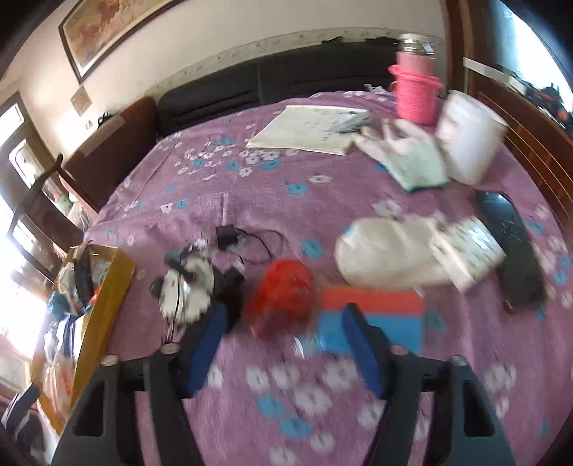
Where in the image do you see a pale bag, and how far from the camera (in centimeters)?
[387, 255], 16.9 centimeters

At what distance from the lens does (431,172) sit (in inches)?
8.05

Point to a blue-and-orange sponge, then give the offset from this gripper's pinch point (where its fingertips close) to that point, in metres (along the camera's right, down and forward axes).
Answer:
(376, 315), offset (0.064, 0.011, 0.009)

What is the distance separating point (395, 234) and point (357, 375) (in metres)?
0.123

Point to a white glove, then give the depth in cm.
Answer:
(405, 154), 22.6 cm

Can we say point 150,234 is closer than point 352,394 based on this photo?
No

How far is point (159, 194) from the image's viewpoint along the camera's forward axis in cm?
36.4

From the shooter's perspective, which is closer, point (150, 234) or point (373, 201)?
point (373, 201)

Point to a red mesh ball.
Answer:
[283,294]

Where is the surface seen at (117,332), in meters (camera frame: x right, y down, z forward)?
(-0.213, 0.108, 0.207)

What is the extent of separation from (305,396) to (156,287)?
15.1 centimetres

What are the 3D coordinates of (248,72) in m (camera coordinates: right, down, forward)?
(-0.216, -1.073, 1.026)

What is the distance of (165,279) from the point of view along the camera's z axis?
0.169 m

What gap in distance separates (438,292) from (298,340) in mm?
130

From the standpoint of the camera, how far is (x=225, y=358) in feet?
0.554

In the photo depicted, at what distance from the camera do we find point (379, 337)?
78 mm

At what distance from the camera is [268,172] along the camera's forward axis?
305 millimetres

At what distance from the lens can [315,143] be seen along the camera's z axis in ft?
1.056

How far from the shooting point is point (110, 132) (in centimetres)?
96.5

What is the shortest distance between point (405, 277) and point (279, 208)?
0.516ft

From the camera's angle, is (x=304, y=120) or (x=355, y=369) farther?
(x=304, y=120)

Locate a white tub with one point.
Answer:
(469,140)
